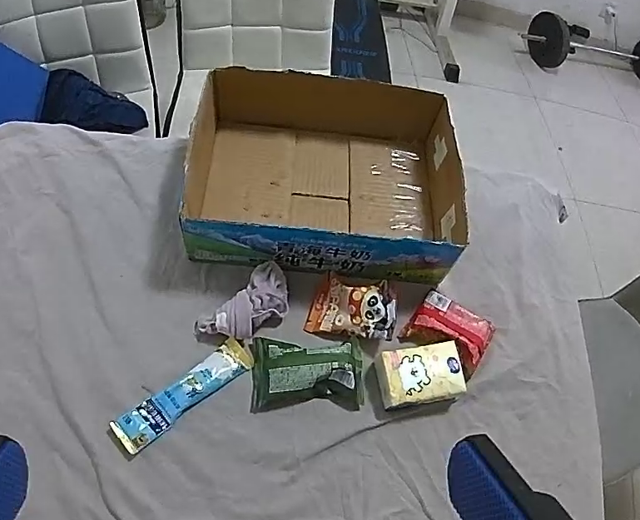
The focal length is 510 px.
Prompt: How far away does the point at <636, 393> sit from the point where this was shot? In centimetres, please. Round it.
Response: Roughly 83 cm

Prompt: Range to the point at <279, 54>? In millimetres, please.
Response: Roughly 1077 mm

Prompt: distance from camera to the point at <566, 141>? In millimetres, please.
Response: Roughly 1813 mm

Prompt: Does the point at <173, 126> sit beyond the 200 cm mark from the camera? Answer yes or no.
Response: No

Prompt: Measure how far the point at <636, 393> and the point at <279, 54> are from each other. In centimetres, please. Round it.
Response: Roughly 102 cm

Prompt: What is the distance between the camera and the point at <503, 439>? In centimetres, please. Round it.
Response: Roughly 46 cm

